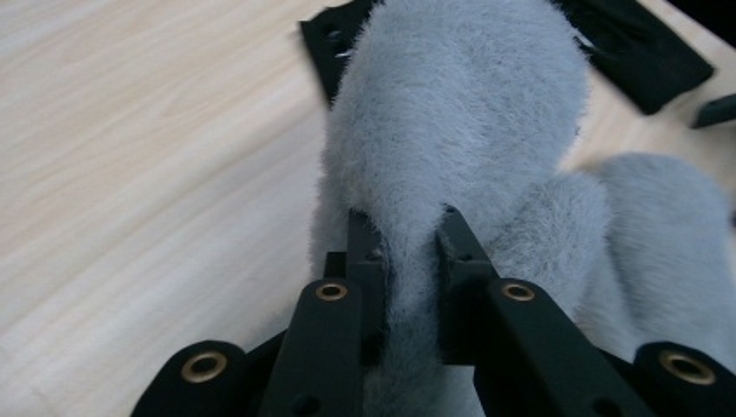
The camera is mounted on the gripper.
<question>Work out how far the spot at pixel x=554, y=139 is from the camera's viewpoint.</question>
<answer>About 10.9 centimetres</answer>
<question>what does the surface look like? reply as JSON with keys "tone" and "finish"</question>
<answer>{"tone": "light", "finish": "wood grain"}</answer>
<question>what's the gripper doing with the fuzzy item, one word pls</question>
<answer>Grasping</answer>
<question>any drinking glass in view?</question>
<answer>No, there's no drinking glass in view.</answer>
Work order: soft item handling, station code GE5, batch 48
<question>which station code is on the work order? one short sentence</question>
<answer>The station code is GE5.</answer>
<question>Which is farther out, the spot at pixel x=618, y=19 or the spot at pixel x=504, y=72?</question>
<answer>The spot at pixel x=618, y=19</answer>
